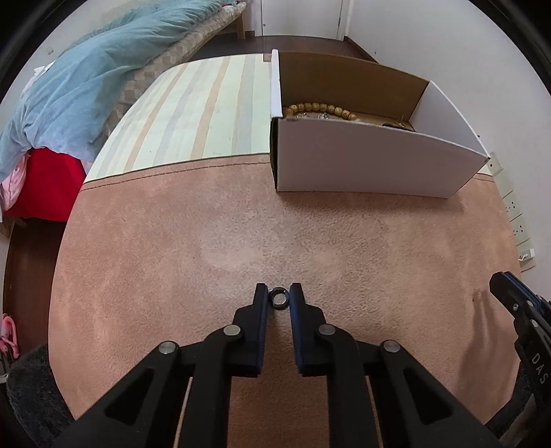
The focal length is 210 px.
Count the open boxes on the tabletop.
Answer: One
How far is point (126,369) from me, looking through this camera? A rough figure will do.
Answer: Its depth is about 4 inches.
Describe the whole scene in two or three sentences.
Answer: A black gripper reaches over a tabletop that is plain brown in front and striped at the back. An open box, pale outside and brown inside, sits toward the far side with a string of beads in it. Blue and red fabric shows on the left, and a white power strip is by the wall on the right.
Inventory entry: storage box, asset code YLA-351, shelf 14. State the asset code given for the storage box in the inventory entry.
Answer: YLA-351
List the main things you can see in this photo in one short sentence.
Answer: There is an open box with beads inside, a brown and striped tabletop, blue fabric, a power strip and a black gripper.
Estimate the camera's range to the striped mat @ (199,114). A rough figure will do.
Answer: It's about 8 inches away.
